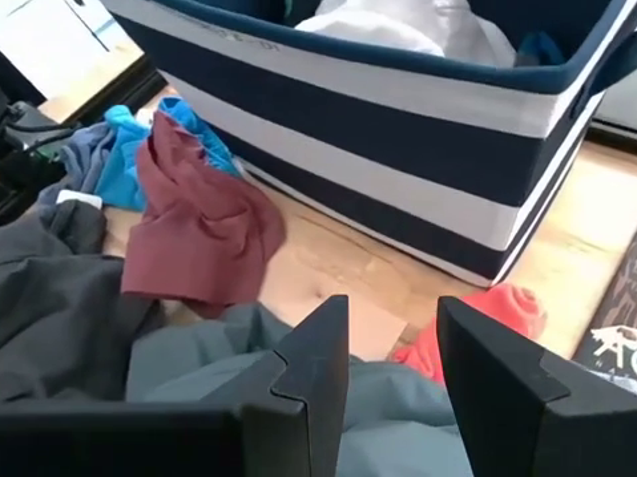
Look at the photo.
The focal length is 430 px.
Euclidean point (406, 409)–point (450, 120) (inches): 7.8
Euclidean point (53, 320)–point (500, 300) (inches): 14.7
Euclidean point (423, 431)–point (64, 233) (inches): 17.8
